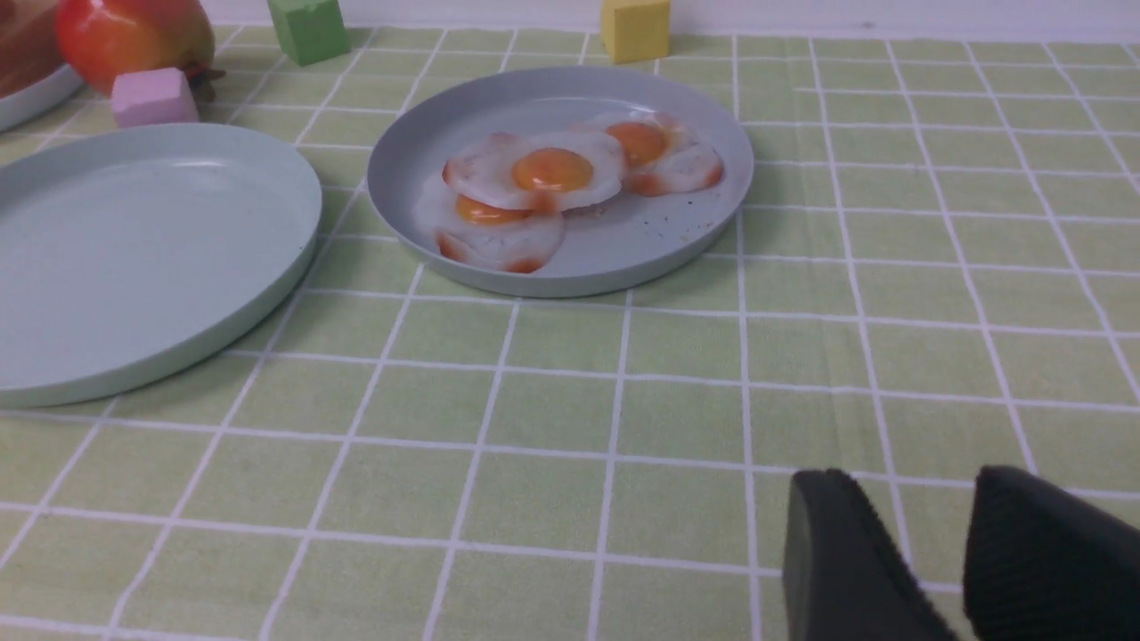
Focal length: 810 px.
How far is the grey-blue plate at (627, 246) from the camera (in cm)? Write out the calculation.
Real size ≈ 18.3 cm
Edges: (371, 197), (753, 167)
Size in the image = sqrt((753 - 371)^2 + (197 - 167)^2) = 383 px
Distance = focal length * real size / size in the image = 810 * 18.3 / 383 = 38.7 cm
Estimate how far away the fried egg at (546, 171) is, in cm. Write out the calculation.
Real size ≈ 8.7 cm
Edges: (442, 175), (626, 169)
Size in the image = sqrt((626 - 442)^2 + (175 - 169)^2) = 184 px
Distance = focal length * real size / size in the image = 810 * 8.7 / 184 = 38.3 cm
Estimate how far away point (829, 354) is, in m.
0.32
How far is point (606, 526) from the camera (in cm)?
26.5
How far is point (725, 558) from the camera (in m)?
0.26
